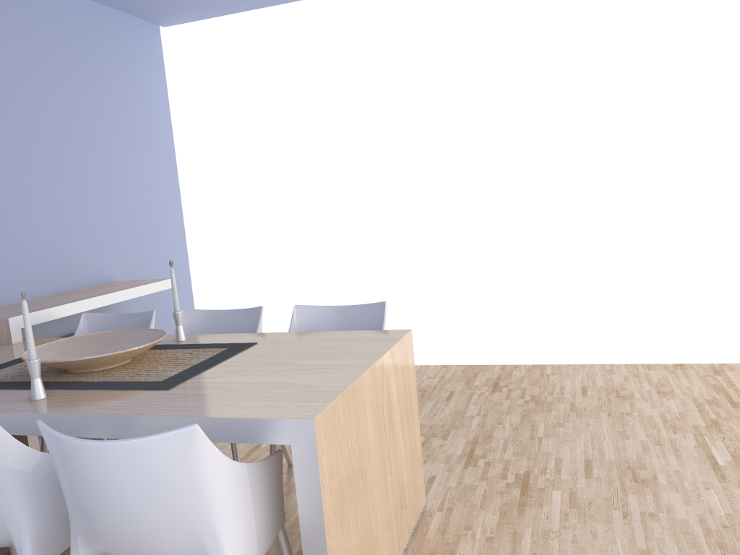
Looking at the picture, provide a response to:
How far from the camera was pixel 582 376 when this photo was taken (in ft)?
13.3

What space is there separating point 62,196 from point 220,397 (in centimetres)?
268

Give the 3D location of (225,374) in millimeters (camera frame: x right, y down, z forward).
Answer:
(-465, 313, 2066)

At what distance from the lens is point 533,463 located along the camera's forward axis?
9.41 ft

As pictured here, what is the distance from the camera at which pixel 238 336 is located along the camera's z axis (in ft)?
8.77

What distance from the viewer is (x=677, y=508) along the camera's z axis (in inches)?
93.6

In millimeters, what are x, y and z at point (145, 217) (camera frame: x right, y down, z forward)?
(-1632, -434, 4661)

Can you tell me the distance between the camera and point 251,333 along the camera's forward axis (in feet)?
8.89

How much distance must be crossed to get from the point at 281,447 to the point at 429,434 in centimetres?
78

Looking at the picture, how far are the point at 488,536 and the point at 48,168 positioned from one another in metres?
3.20

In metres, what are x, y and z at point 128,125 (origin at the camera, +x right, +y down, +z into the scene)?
(-1.71, -1.07, 4.52)

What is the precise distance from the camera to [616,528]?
7.48 ft

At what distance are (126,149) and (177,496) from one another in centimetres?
361

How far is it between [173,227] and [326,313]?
2.52 m

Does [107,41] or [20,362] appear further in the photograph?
[107,41]

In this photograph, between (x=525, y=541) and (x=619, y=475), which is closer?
(x=525, y=541)

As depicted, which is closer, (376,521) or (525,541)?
(376,521)

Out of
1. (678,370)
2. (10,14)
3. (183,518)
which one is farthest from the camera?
(678,370)

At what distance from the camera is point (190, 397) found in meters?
1.84

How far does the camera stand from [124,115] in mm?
4494

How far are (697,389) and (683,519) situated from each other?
155 cm

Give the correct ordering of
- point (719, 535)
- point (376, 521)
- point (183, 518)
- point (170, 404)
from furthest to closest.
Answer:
point (719, 535)
point (376, 521)
point (170, 404)
point (183, 518)

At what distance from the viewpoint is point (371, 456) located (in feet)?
6.45
